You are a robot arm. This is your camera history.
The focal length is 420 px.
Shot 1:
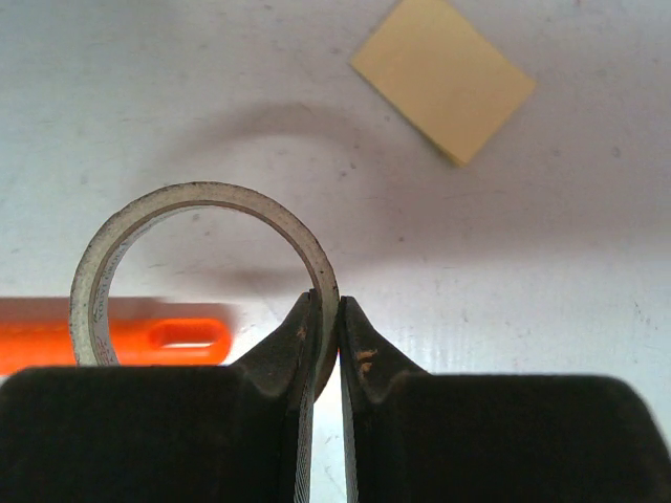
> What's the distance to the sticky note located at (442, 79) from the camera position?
It's roughly 0.201 meters from the lens.
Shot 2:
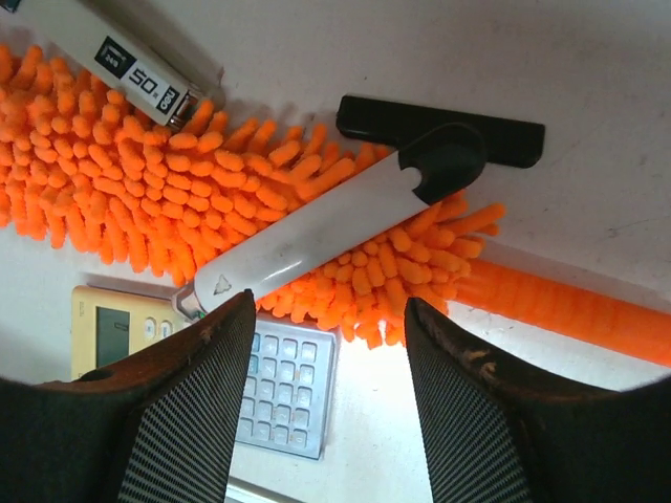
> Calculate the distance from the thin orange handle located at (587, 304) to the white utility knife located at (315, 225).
The distance is about 0.129 meters.
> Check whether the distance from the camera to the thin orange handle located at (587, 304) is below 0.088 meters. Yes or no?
no
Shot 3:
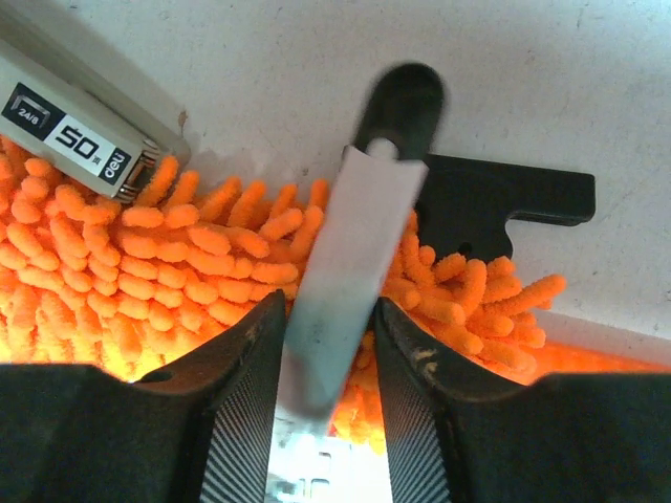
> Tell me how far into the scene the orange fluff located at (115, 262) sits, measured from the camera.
Looks like 0.145 meters.
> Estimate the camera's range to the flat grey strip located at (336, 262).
About 0.135 meters from the camera.
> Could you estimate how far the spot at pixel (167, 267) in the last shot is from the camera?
It's 0.147 meters away.
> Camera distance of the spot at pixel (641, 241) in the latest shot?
0.170 meters, roughly.
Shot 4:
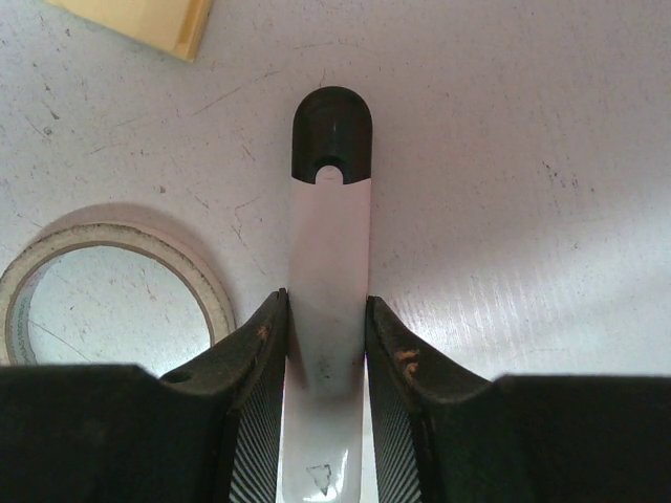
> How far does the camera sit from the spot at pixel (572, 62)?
0.147 meters.
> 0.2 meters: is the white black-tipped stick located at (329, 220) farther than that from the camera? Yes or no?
no
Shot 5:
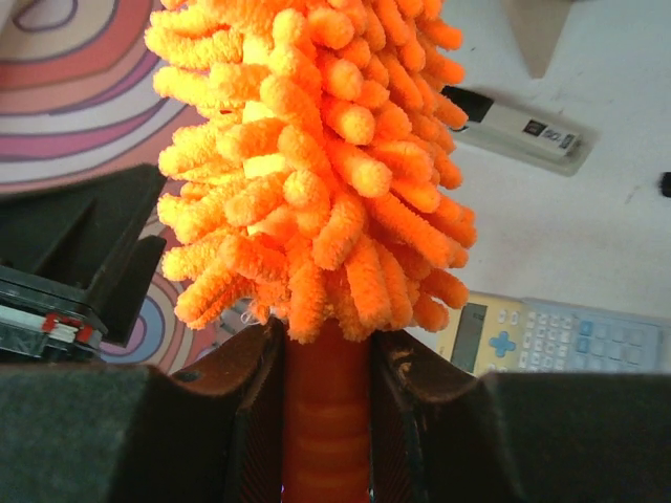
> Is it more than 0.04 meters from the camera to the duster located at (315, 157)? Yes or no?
yes
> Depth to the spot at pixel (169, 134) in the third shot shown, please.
Its depth is about 0.174 meters.
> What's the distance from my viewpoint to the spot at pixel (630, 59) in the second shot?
0.190 meters or so.
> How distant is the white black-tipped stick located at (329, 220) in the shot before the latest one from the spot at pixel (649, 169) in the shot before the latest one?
Approximately 0.125 meters.
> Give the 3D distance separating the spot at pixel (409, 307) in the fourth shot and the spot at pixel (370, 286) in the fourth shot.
About 0.018 meters apart.
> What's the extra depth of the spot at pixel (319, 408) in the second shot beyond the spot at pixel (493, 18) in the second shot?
It's 0.030 meters farther away.
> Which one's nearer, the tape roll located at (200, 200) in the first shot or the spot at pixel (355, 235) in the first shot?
The tape roll located at (200, 200) in the first shot.
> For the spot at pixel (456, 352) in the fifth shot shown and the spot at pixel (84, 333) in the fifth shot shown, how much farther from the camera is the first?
The spot at pixel (456, 352) in the fifth shot shown sits 0.183 meters further back.
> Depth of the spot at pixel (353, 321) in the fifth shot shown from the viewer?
Maybe 0.100 meters.
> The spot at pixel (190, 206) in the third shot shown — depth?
0.141 meters, roughly.
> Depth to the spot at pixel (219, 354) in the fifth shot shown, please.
Estimated at 0.092 meters.
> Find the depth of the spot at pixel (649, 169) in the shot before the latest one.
Close to 0.156 meters.
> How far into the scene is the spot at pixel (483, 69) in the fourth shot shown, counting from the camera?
Roughly 0.147 meters from the viewpoint.
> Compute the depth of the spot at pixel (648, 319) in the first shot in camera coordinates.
About 0.238 meters.
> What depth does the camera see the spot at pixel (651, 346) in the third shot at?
Close to 0.176 meters.
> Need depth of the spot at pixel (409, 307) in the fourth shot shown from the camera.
0.166 meters from the camera.
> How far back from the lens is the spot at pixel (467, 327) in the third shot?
Its depth is about 0.144 meters.
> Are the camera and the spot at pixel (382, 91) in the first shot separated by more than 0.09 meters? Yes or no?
yes
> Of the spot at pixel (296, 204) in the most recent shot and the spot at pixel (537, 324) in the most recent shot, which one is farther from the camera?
The spot at pixel (537, 324) in the most recent shot, by depth.
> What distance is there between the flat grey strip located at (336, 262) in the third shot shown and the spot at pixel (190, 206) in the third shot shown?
approx 0.054 meters
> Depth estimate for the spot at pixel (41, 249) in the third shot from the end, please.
0.150 meters from the camera.
